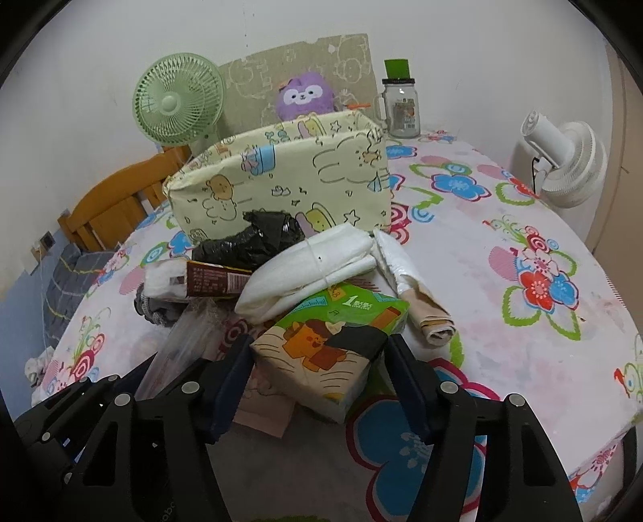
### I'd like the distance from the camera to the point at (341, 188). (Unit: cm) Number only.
19.0

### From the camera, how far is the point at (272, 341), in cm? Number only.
10.8

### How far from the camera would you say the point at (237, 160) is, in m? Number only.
0.173

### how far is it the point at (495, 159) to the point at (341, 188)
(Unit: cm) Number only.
73.6

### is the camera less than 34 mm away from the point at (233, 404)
no

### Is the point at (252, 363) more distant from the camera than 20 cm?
no

